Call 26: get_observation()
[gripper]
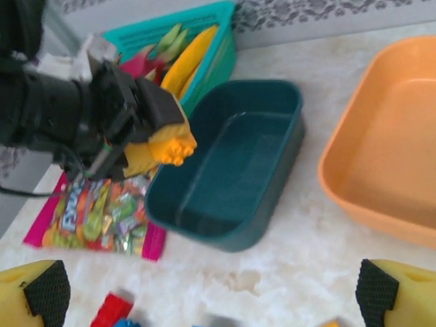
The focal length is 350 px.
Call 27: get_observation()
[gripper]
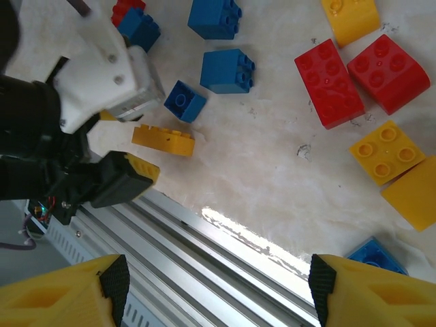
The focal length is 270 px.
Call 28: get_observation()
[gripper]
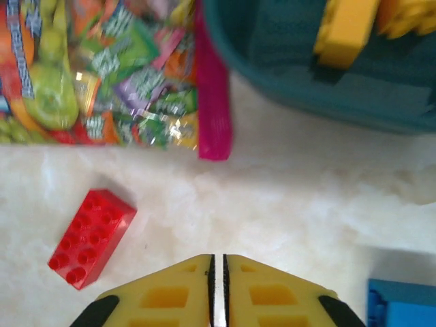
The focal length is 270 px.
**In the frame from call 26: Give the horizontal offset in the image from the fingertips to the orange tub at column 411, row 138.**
I'd say 24 centimeters right.

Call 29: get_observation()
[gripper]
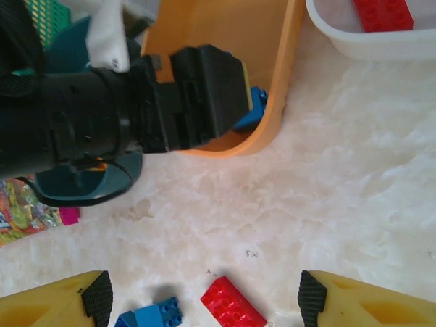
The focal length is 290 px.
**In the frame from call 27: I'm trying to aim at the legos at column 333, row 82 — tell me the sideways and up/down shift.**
It needs 9 centimeters right and 4 centimeters up.

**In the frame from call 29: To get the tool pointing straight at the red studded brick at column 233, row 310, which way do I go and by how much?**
It needs 3 centimeters right and 17 centimeters down.

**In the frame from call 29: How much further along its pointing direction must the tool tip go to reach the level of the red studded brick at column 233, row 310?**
13 centimeters ahead.

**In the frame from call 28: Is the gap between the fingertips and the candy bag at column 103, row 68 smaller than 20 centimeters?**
yes

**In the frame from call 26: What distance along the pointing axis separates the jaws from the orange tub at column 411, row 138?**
30 centimeters from the fingertips.

